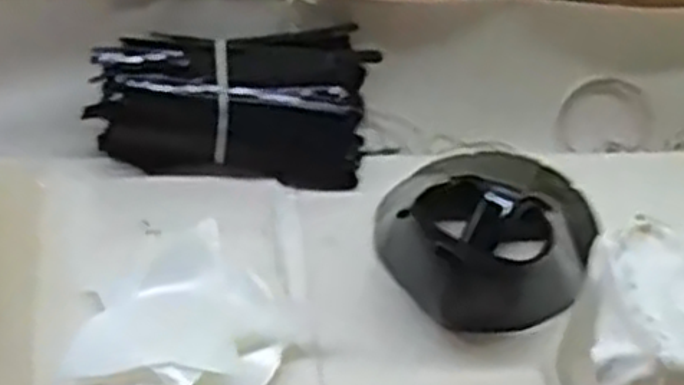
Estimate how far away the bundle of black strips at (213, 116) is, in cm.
81.0
